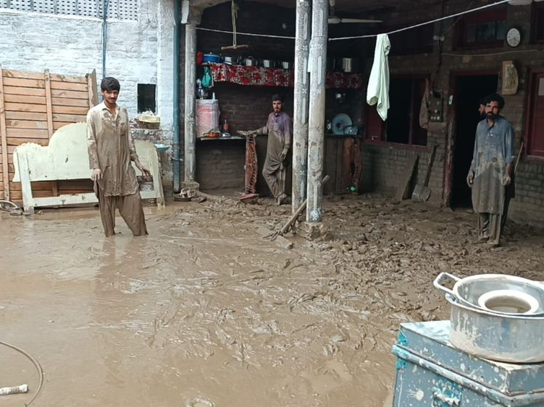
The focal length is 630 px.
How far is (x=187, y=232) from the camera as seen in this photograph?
26.0 ft

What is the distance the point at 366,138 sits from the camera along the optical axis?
473 inches

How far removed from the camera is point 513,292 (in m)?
2.45

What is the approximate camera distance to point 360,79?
38.9 feet

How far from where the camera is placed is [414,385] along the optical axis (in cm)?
253

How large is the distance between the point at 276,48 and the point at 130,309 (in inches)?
306

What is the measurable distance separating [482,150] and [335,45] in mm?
5519

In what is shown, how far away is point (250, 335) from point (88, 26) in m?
7.39

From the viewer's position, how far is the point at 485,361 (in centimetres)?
223

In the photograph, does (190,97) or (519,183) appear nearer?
(519,183)

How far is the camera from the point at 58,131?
9.35m

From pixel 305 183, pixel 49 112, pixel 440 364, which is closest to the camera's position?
pixel 440 364

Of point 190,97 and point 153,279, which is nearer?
point 153,279

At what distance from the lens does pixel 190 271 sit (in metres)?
6.20

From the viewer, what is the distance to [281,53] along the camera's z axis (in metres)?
11.9

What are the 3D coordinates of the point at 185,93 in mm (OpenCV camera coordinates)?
(-1488, -1889, 10827)

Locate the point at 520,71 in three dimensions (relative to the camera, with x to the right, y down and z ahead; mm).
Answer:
(3483, -1859, 8642)

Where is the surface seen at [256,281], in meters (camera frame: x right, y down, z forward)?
(-0.14, 0.73, 5.89)

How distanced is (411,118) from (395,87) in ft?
2.76

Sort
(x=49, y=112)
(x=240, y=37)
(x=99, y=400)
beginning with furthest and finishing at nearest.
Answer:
(x=240, y=37) > (x=49, y=112) > (x=99, y=400)

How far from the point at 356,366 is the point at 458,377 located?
1834 millimetres

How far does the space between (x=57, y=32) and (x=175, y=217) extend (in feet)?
12.2
